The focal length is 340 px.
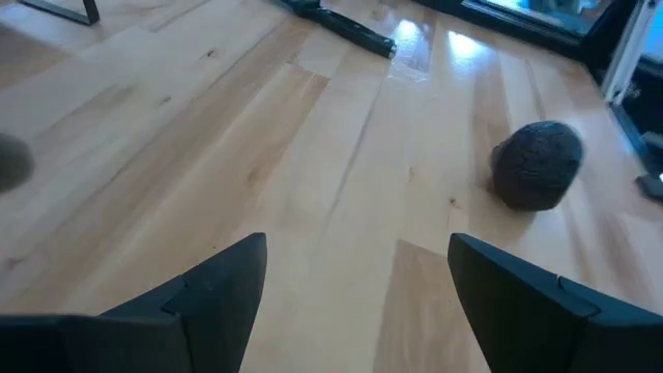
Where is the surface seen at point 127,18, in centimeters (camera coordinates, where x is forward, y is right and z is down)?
(29.7, -18.4, -15.4)

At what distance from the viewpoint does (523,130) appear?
22.8 centimetres

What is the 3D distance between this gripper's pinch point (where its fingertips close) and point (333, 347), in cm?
7.1

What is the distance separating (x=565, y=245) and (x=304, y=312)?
0.629 ft

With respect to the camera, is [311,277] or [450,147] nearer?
[311,277]

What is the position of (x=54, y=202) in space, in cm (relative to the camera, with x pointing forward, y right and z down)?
(17.0, -14.3, 0.6)

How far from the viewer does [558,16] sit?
540 mm

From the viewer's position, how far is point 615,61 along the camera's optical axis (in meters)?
0.430

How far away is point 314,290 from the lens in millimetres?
171

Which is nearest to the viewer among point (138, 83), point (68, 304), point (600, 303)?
point (600, 303)

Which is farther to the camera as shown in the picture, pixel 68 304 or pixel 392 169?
pixel 392 169

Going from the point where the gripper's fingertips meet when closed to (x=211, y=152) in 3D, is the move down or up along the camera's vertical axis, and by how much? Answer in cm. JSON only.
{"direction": "up", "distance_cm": 4.3}

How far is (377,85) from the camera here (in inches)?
12.49

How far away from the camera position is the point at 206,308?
0.211 feet

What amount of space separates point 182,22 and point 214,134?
0.524ft

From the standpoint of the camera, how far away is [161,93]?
24.2cm

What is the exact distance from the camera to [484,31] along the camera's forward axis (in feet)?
1.616

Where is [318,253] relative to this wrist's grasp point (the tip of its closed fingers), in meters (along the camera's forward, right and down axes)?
(0.076, -0.018, 0.016)

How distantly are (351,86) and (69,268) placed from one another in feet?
0.801

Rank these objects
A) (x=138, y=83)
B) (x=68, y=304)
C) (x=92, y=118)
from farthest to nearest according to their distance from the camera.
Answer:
1. (x=138, y=83)
2. (x=92, y=118)
3. (x=68, y=304)

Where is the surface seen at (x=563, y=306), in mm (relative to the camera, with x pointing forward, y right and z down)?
(62, 43, 22)

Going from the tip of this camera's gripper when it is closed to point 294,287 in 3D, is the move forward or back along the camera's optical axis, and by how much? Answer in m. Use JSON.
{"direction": "forward", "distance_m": 0.060}

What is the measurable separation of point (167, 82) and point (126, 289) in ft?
0.539

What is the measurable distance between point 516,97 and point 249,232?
334 millimetres

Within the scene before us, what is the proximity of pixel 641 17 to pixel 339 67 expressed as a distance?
0.409 meters

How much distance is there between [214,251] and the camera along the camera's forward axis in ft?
0.566

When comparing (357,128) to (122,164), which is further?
(357,128)
